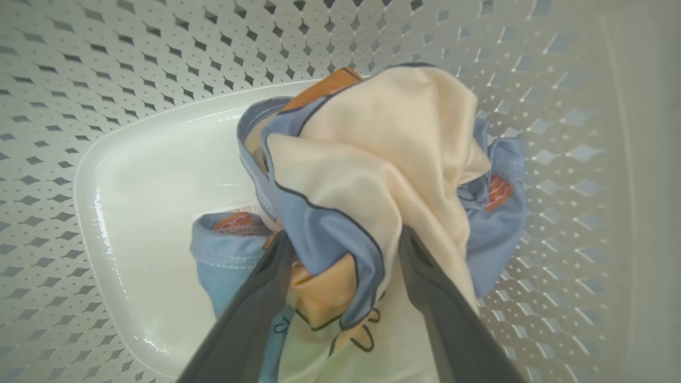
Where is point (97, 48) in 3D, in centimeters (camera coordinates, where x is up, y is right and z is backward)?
(7.1, -11.1, -11.4)

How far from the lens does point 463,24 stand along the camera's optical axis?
16.0 cm

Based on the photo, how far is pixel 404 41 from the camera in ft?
0.520

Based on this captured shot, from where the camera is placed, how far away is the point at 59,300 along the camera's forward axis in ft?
0.439

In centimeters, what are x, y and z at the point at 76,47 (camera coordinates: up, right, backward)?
(6.9, -11.8, -11.0)

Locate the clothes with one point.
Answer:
(373, 160)

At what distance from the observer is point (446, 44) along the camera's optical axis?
6.46 inches

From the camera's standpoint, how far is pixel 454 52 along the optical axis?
6.56 inches

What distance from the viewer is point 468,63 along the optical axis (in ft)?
0.558

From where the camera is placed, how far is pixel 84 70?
0.386ft

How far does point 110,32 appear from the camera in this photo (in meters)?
0.112
